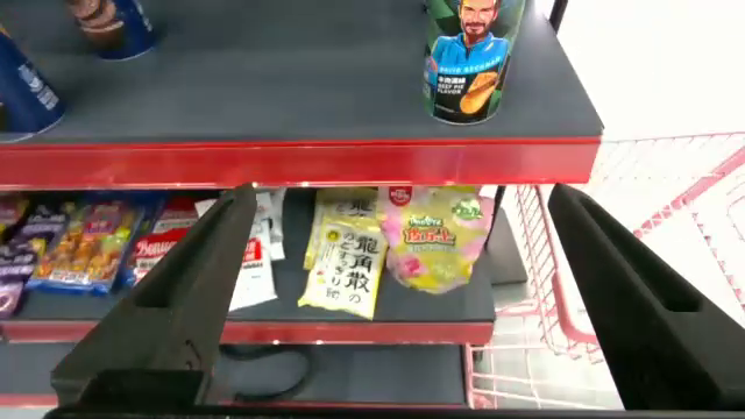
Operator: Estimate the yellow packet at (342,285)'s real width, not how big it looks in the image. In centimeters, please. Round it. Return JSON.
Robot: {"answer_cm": 12}
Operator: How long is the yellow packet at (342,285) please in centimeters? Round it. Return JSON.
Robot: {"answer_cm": 18}
